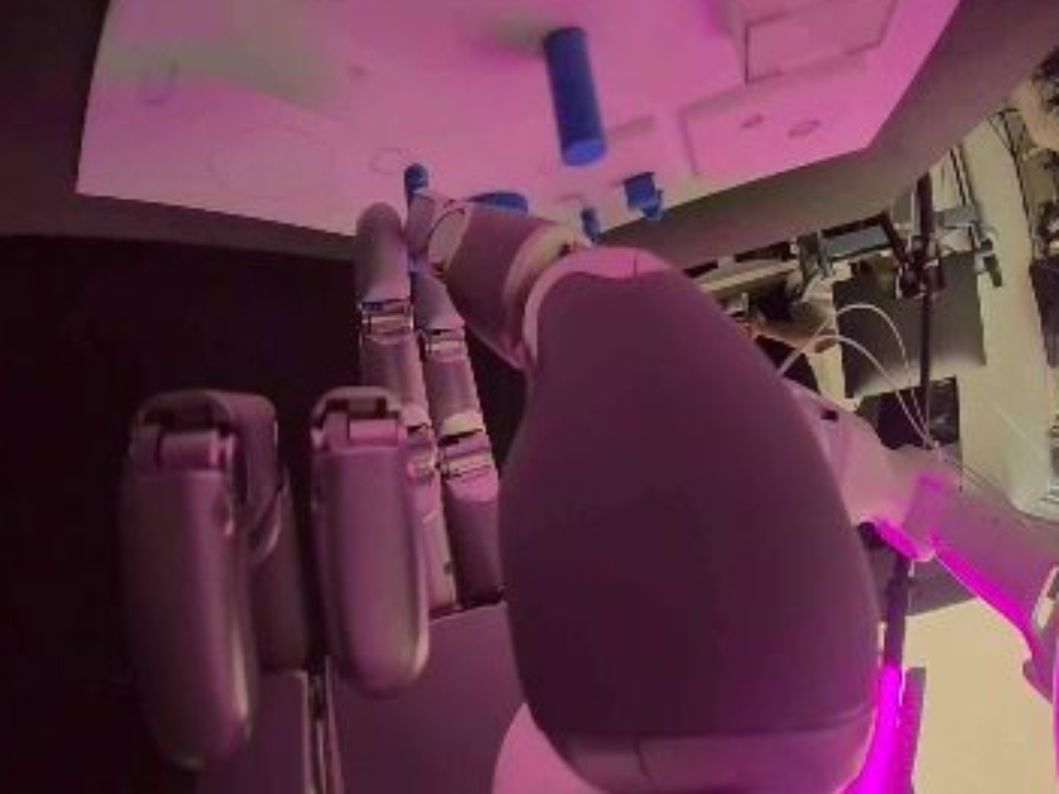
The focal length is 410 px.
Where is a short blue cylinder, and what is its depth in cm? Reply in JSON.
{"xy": [565, 49], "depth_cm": 12.4}
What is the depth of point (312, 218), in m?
0.227
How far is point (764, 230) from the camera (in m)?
0.526
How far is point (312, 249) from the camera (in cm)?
29.5
